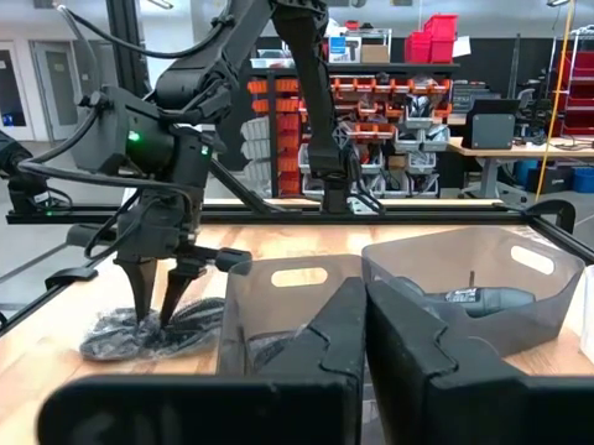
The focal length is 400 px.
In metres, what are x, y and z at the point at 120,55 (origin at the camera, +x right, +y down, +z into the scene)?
(-0.299, -0.286, 0.701)

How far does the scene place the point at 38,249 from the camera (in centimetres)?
309.0

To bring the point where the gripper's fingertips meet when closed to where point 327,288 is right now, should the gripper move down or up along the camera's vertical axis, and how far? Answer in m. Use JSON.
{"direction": "down", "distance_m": 0.049}

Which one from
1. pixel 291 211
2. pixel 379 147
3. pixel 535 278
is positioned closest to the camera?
pixel 535 278

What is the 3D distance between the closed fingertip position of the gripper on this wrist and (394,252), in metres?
0.337

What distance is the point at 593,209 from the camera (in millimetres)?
3174

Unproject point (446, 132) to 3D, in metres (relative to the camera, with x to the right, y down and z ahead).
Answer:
(0.845, -0.508, 2.229)

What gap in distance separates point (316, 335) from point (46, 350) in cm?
43.1

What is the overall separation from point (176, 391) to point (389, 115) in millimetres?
2378

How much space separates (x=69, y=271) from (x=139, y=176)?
27.4 centimetres

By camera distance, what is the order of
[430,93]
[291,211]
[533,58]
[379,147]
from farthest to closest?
[533,58], [379,147], [430,93], [291,211]

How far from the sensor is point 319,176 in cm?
74.8

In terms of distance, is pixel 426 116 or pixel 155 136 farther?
pixel 426 116

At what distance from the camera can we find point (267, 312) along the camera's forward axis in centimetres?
41.5

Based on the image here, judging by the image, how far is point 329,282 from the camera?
1.352 feet

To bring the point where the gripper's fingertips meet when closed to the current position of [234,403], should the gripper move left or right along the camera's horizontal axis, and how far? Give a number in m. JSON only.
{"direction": "left", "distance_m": 0.023}

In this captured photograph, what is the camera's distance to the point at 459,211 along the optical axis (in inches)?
30.22

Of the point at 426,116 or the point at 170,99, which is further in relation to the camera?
the point at 426,116

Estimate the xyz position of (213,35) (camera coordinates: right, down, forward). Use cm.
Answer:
(-8.8, -19.9, 43.3)

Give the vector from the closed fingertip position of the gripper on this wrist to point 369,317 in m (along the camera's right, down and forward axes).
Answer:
(-0.002, 0.001, -0.022)

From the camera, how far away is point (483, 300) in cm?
39.8

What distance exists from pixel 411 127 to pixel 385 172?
31.3 cm

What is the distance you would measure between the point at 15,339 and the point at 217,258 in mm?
224

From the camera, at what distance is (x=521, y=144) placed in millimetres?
2197

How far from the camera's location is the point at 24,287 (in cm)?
254.6

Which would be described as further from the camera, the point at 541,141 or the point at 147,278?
the point at 541,141

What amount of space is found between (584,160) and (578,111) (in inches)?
57.79
